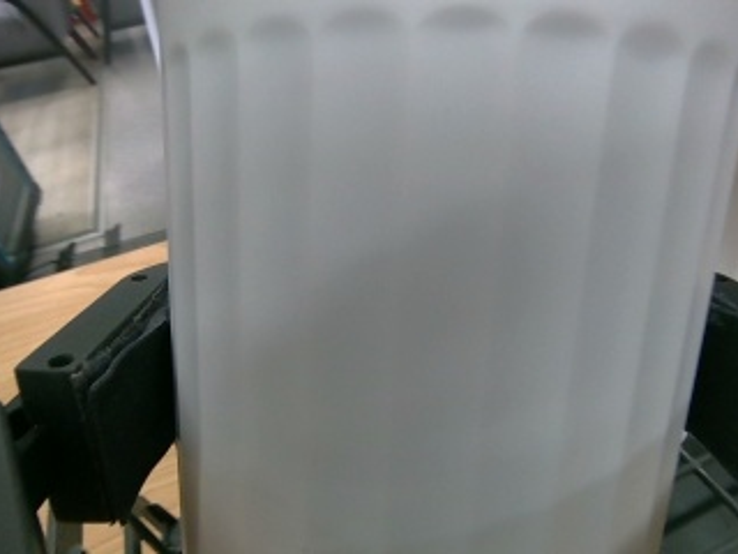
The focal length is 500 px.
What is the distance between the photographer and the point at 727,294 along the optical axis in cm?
7.5

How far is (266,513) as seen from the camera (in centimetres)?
6.3

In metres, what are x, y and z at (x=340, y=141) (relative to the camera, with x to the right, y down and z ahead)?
(-0.003, -0.013, 0.049)

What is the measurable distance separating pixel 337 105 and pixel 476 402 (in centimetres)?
3.4

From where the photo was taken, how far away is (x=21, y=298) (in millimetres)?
317

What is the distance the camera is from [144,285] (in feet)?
0.274

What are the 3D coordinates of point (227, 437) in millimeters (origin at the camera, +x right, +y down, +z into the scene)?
(-18, 20, 64)

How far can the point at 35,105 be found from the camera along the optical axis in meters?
2.410

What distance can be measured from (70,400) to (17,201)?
1723mm

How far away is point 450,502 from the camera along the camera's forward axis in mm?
58

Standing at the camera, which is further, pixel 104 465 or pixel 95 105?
pixel 95 105

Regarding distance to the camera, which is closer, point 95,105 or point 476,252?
point 476,252

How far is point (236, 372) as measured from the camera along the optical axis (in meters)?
0.060

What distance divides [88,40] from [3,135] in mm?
1740

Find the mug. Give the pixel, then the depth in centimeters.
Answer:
(453, 278), 5.1 centimeters

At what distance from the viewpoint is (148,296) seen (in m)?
0.081

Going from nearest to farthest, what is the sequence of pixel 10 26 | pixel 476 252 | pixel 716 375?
1. pixel 476 252
2. pixel 716 375
3. pixel 10 26
